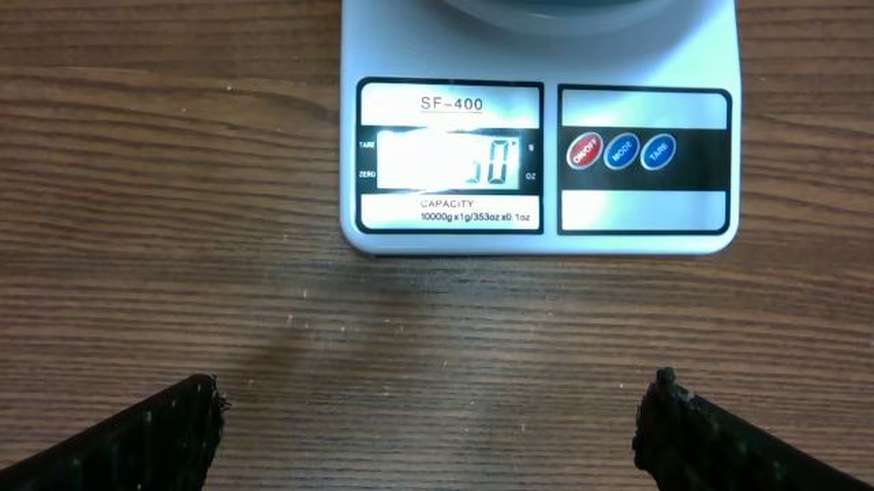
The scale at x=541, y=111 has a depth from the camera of 16.3 cm.
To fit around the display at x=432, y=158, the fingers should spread 2.0 cm.
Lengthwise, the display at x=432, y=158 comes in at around 5.2 cm.
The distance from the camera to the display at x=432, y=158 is 16.0 cm.
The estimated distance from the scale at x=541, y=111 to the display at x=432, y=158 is 4.4 cm.
